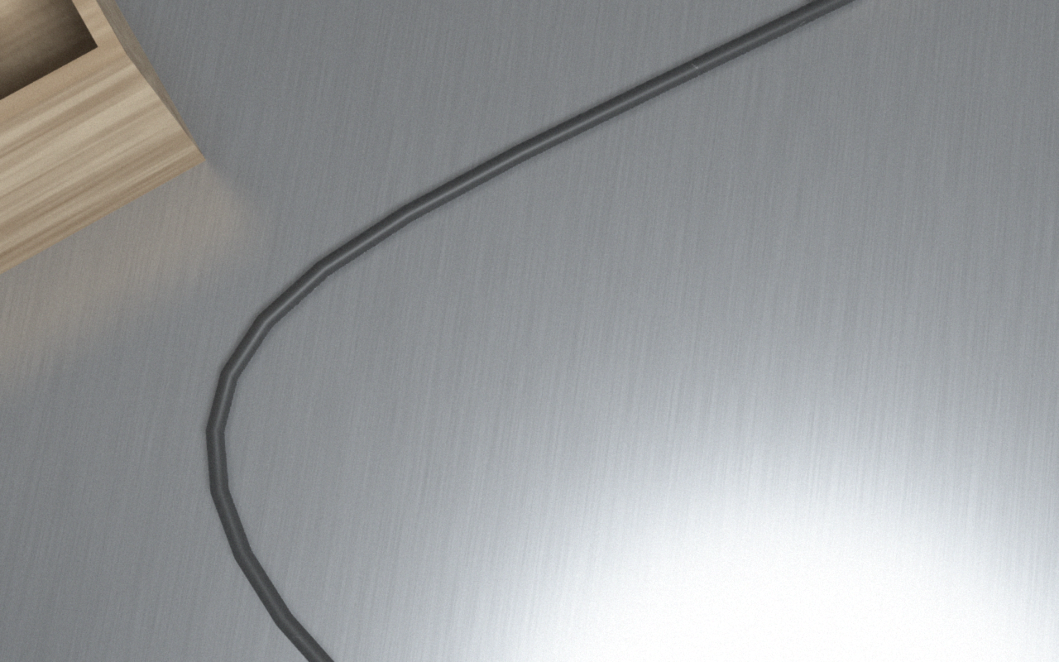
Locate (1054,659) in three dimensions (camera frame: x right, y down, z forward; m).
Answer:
(0.150, 0.094, 0.414)

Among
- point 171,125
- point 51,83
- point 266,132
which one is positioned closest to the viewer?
point 51,83

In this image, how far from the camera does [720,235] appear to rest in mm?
436

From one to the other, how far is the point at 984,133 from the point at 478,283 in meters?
0.16

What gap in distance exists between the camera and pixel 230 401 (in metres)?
0.42

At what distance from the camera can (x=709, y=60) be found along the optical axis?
441 millimetres

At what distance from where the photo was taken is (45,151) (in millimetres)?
378

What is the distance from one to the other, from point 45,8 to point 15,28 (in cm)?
1.1

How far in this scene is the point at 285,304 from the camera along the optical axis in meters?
0.43

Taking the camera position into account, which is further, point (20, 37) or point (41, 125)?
point (20, 37)

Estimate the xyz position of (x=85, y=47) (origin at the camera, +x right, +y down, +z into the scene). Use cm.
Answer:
(-13.6, -8.7, 44.4)

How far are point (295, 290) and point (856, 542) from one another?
17.9cm

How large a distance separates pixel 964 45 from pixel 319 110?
19.9 centimetres

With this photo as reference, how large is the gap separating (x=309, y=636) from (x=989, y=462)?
0.666 feet

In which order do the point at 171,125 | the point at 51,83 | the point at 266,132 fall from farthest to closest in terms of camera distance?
1. the point at 266,132
2. the point at 171,125
3. the point at 51,83

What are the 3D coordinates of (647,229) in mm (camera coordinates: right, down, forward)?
(35, -30, 437)

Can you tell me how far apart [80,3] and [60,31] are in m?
0.10

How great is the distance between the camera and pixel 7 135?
35.9 centimetres

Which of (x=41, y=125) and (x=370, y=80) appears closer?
(x=41, y=125)

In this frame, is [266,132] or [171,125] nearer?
[171,125]

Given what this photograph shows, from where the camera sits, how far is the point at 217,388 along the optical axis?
0.42m

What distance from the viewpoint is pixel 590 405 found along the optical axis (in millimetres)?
427

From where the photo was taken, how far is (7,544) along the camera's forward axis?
420mm
